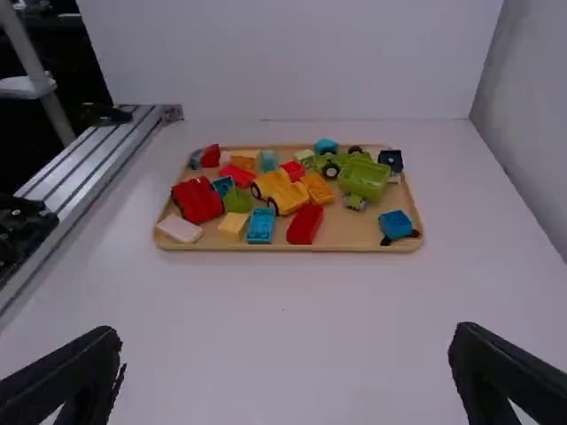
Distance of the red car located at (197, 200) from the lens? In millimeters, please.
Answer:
516
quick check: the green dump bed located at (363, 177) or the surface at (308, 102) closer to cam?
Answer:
green dump bed located at (363, 177)
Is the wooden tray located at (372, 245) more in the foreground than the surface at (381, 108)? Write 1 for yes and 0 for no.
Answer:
1
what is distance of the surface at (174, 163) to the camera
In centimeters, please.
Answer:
65.6
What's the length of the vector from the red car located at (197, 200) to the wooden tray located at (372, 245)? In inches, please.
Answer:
10.2
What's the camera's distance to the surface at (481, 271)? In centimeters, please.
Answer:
42.8
